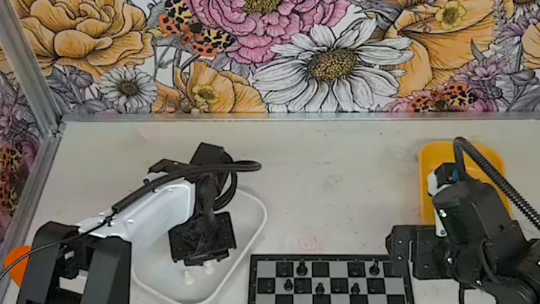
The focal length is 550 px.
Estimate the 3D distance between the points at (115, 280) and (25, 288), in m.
0.092
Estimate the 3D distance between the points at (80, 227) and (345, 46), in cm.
74.1
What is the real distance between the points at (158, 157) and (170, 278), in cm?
30.9
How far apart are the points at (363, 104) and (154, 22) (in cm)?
49.2
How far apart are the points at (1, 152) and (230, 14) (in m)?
0.524
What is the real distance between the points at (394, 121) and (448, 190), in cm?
68.1
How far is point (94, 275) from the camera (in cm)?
51.8
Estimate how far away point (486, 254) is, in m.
0.576
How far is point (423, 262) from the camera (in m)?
0.696
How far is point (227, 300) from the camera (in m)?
0.959
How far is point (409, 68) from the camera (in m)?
1.197
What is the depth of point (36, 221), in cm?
107.1
